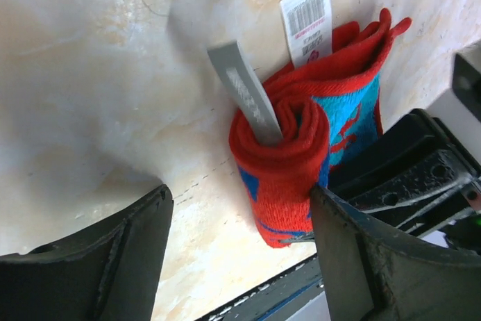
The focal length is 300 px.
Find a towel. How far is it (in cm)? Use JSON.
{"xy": [324, 93], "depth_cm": 15.8}
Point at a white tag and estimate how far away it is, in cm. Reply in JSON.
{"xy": [305, 6], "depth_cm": 15.1}
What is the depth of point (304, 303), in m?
0.439
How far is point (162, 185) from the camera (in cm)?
14.2
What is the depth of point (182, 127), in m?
0.139
